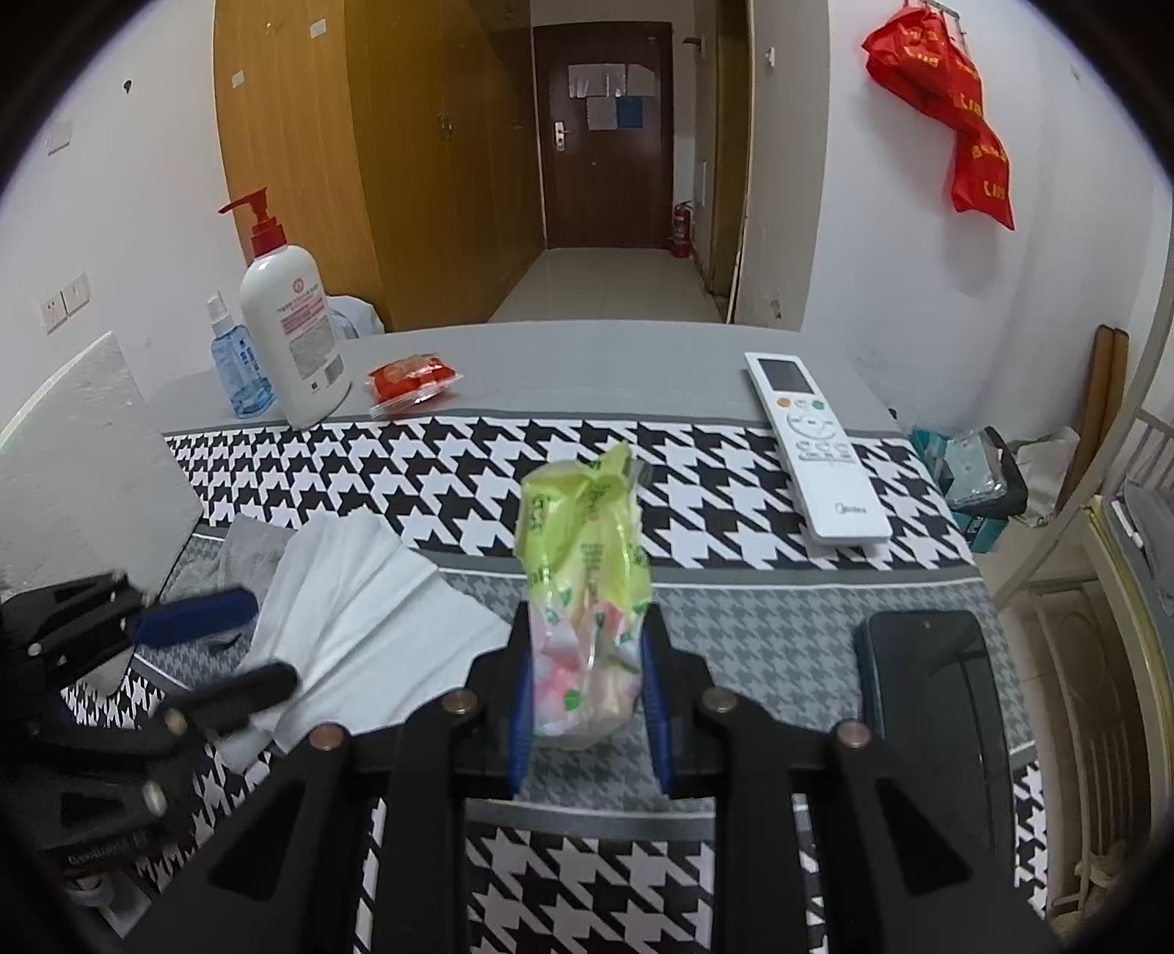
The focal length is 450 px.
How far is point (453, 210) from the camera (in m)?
1.623
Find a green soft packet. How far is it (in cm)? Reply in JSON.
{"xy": [584, 588], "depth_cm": 10.9}
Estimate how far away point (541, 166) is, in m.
2.844
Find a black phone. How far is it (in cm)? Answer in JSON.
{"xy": [932, 683], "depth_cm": 14.1}
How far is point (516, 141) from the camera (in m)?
2.238
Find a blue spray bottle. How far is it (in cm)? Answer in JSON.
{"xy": [235, 368], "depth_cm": 31.2}
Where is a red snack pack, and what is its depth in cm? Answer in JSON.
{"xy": [412, 379], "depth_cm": 30.4}
